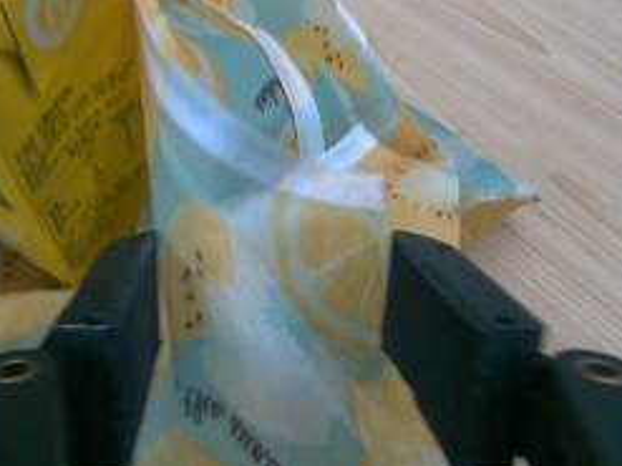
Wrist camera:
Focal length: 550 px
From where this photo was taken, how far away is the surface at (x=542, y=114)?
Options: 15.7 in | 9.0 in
9.0 in

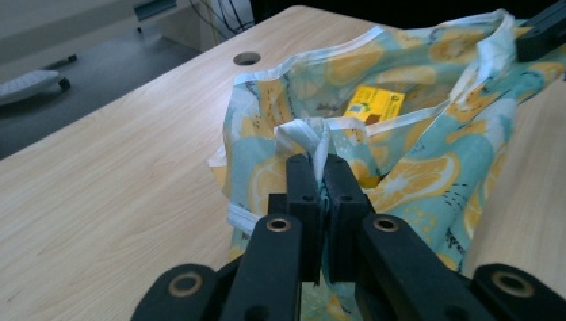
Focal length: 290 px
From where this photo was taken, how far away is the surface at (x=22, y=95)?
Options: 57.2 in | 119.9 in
57.2 in

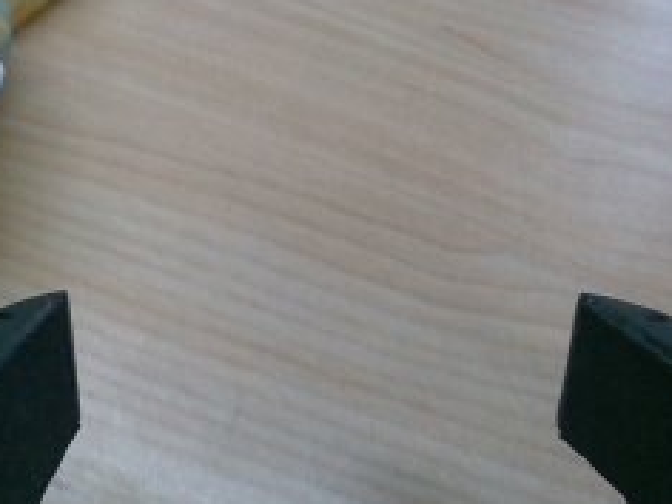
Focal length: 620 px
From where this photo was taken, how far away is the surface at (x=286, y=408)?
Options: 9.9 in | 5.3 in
5.3 in

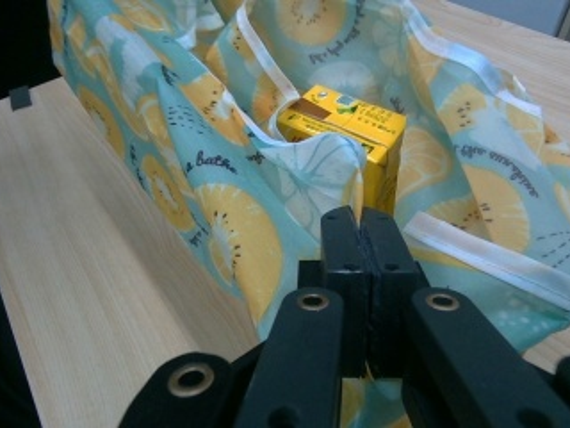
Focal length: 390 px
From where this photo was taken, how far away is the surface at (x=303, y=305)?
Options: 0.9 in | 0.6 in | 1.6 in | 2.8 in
2.8 in

